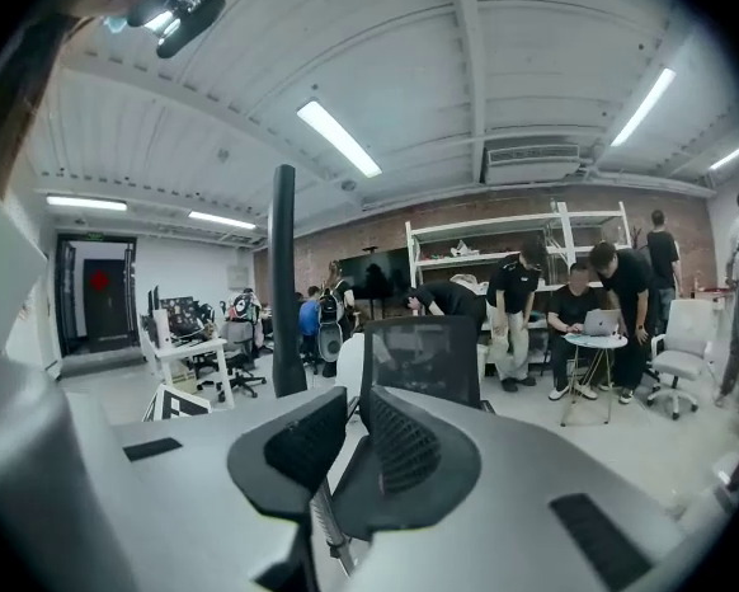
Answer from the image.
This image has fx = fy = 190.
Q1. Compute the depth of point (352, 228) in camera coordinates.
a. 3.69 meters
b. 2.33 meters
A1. a. 3.69 meters

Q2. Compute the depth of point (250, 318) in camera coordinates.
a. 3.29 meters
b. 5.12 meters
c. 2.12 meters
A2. c. 2.12 meters

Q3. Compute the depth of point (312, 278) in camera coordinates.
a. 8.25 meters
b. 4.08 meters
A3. b. 4.08 meters

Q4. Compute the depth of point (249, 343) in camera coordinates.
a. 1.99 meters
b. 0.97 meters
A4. a. 1.99 meters

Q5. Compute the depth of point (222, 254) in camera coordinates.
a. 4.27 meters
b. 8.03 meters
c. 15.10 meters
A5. a. 4.27 meters

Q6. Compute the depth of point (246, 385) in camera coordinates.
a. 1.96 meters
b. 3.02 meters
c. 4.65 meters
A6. a. 1.96 meters

